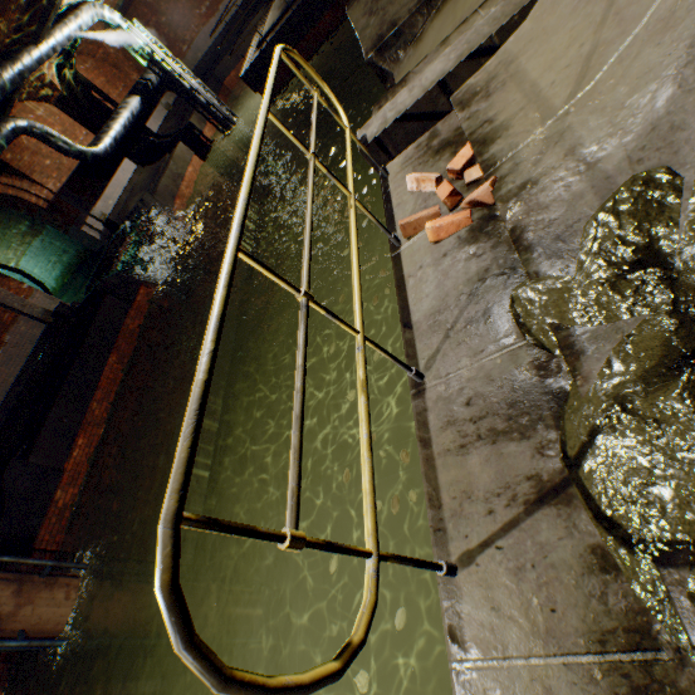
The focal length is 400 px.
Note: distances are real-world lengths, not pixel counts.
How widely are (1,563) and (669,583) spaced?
36.5 ft

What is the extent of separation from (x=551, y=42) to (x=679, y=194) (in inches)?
68.5

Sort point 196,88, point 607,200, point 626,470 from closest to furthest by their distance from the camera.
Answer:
point 626,470, point 607,200, point 196,88

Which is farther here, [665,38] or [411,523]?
[411,523]

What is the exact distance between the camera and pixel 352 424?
10341 millimetres

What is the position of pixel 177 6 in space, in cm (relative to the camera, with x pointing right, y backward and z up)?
(-915, -2212, 1844)

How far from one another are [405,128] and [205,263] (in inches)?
532

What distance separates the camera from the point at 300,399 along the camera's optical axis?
147 cm

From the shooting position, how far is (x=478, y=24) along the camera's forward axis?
10.7 ft

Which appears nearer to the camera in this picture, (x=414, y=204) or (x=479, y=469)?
(x=479, y=469)

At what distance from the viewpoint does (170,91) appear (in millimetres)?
22762

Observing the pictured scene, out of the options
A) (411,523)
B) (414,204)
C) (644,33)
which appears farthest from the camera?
(411,523)

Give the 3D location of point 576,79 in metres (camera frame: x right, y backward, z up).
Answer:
(1.35, -2.31, 1.58)

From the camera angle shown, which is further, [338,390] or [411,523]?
[338,390]

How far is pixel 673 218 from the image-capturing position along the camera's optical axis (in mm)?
1568

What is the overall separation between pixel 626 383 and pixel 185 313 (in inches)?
555

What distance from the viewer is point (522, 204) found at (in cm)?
225

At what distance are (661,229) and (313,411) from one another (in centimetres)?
1055

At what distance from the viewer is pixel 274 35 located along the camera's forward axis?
1309 cm

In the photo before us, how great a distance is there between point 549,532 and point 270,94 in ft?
8.94

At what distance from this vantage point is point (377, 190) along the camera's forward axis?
14.7 meters

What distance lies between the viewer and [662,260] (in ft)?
5.02

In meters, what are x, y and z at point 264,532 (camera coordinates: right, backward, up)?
(-0.23, -1.12, -0.51)
